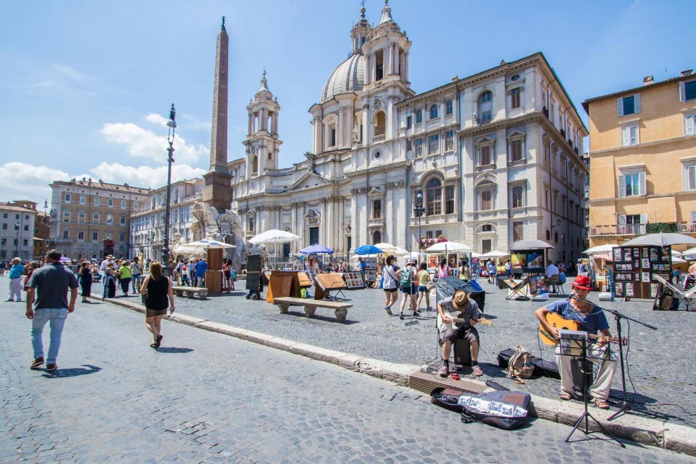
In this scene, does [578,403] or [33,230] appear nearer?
[578,403]

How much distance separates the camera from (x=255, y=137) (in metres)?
55.4

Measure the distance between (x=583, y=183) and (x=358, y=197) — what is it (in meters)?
26.2

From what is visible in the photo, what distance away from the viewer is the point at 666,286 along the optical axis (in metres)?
11.5

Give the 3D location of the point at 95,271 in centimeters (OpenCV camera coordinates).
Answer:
(-1792, 278, 2717)

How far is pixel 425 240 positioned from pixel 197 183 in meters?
50.9

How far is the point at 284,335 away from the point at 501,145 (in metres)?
28.0

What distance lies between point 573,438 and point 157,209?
3107 inches

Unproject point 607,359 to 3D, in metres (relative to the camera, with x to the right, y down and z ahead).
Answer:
(2.72, 1.34, 4.00)

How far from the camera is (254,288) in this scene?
14.3 m

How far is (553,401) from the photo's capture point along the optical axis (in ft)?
13.6

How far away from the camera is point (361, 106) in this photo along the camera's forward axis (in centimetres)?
4606

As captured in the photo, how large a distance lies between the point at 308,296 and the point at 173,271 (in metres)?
11.2

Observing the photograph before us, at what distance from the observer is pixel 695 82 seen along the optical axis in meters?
25.4

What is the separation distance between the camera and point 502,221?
1175 inches

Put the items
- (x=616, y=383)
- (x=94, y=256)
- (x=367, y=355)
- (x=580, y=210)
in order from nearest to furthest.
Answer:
(x=616, y=383), (x=367, y=355), (x=580, y=210), (x=94, y=256)

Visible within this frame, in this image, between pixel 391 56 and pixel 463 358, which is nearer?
pixel 463 358

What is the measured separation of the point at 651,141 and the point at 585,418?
3121cm

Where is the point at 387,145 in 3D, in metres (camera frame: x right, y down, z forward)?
(3.96, -8.68, 38.34)

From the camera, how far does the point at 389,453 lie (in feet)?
10.6

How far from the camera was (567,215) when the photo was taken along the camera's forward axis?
3609 centimetres

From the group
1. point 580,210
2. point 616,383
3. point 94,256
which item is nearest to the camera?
point 616,383

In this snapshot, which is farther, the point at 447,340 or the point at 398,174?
the point at 398,174
